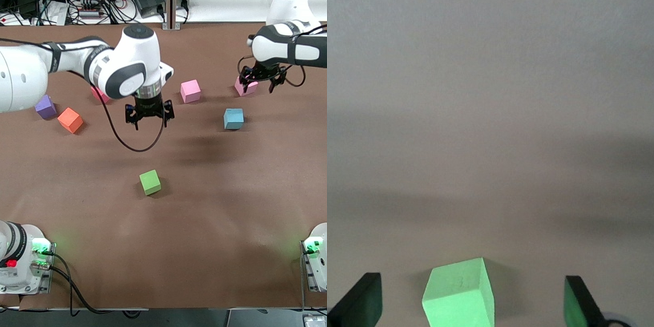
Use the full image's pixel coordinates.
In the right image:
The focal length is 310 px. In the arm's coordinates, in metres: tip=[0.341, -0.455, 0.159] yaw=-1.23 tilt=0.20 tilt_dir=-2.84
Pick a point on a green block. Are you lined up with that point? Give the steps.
Green block: pixel (460, 303)
Spot straight below the gripper: (483, 186)
Gap right in the picture ≈ -0.023 m
Gap up in the picture ≈ -0.099 m
Picture right, in the arm's axes = (cos(yaw), sin(yaw)) = (cos(-1.23), sin(-1.23)) = (0.334, -0.942)
Picture up, in the arm's axes = (-sin(yaw), cos(yaw)) = (0.942, 0.334)
Move = gap right × picture right + gap up × picture up = -0.023 × (0.334, -0.942) + (-0.099) × (0.942, 0.334) = (-0.101, -0.011) m
Target = tip + move = (0.341, -0.455) + (-0.101, -0.011) = (0.240, -0.466) m
Length of the move = √((-0.101)² + (-0.011)²) = 0.102 m
Lined up (within 0.02 m)? 0.102 ≥ 0.02, so no
